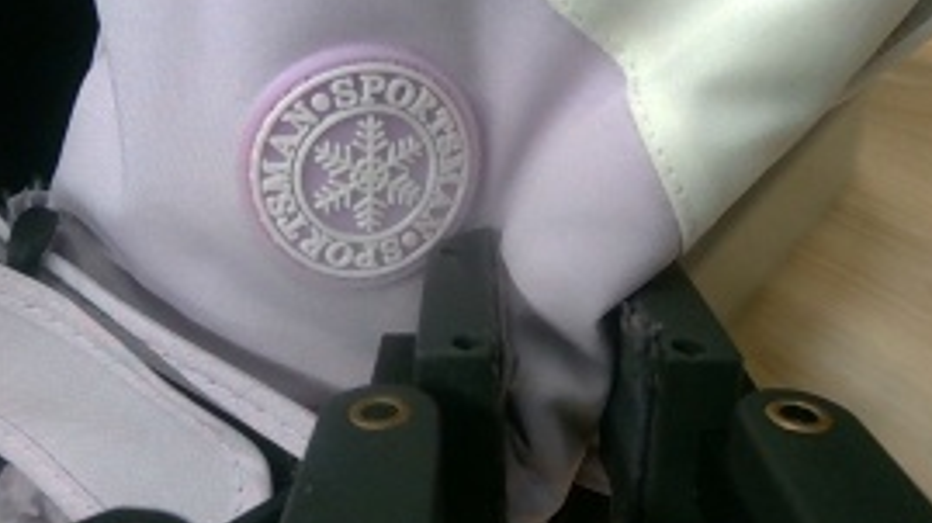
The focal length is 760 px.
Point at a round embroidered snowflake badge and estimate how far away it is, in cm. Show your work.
Location: (358, 167)
Edge pixels: (281, 246), (440, 87)
Apparent size = √((440 − 281)² + (246 − 87)²) = 225 px
Physical size ≈ 2.6 cm
Depth = focal length × physical size ÷ apparent size = 760 × 2.6 ÷ 225 = 8.8 cm
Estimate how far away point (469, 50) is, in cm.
8.2
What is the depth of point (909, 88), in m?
0.307
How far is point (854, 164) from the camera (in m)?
0.284
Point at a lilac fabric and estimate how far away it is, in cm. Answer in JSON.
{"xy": [549, 351], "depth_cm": 8.6}
